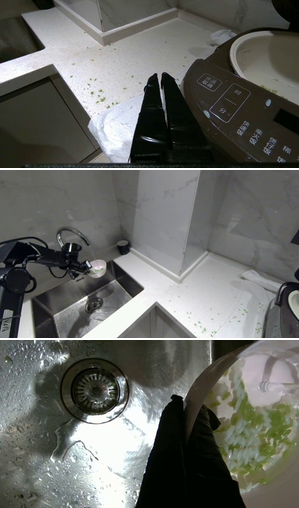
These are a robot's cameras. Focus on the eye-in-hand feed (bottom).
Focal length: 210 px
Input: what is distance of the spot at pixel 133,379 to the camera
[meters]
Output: 0.38 m
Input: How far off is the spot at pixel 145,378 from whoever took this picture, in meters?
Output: 0.39 m
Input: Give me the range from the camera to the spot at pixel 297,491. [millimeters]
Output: 171 mm
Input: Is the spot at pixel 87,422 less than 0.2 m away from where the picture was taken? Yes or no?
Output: no
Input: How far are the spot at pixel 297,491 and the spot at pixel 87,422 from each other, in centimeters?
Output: 33 cm
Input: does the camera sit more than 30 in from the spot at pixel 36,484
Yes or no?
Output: no
